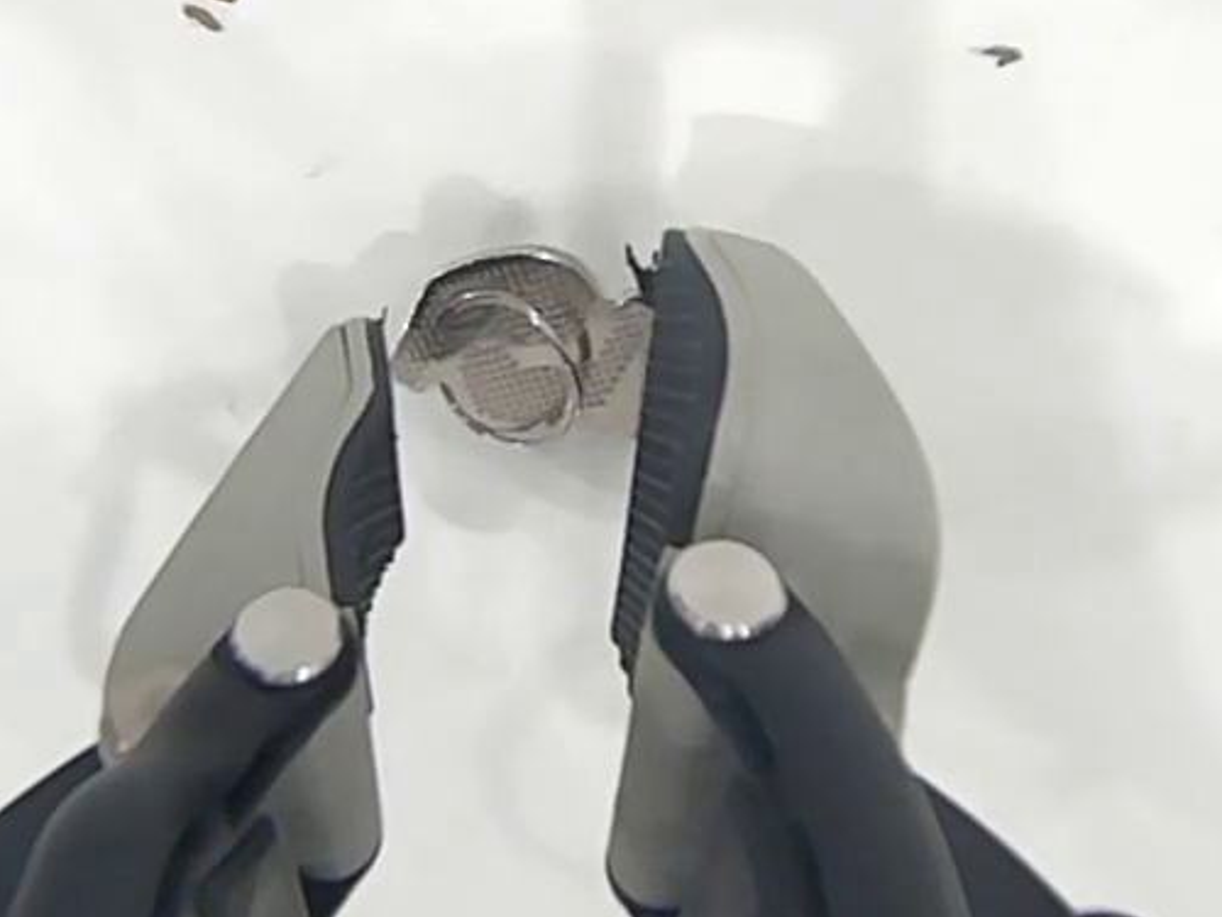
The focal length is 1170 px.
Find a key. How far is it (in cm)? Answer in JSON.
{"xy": [514, 355], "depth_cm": 12.7}
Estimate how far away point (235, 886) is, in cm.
7.4
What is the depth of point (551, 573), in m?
0.158
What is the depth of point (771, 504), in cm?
9.2
